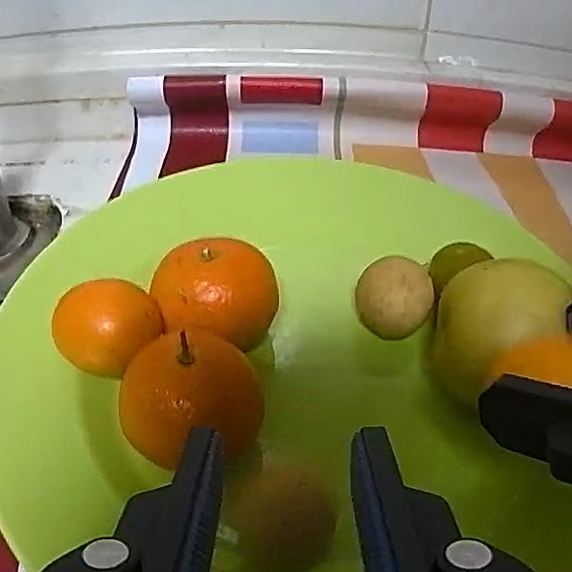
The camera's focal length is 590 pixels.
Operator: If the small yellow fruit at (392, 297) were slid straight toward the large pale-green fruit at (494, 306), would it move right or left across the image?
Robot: Right.
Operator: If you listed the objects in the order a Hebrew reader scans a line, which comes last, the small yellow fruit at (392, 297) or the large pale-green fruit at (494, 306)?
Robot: The small yellow fruit.
